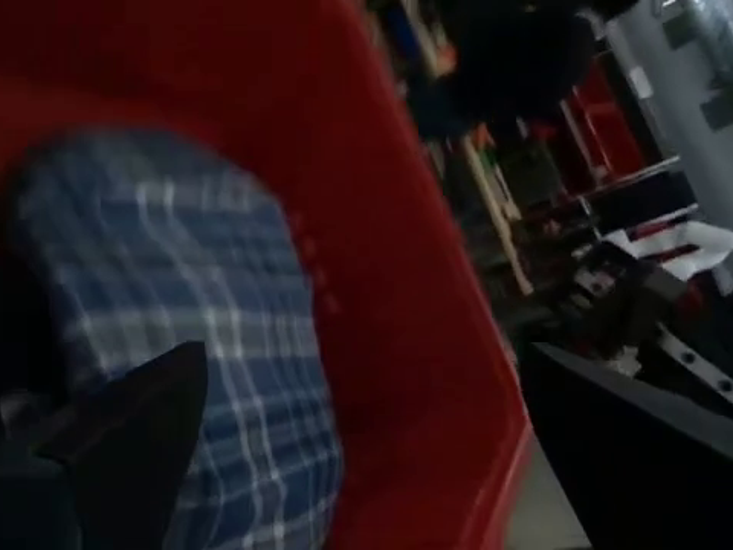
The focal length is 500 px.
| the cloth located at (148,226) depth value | 314 millimeters |
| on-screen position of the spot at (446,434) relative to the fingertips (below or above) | below |
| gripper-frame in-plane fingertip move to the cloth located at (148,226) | left: 123 millimeters, then down: 20 millimeters |
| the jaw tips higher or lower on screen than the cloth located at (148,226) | lower |
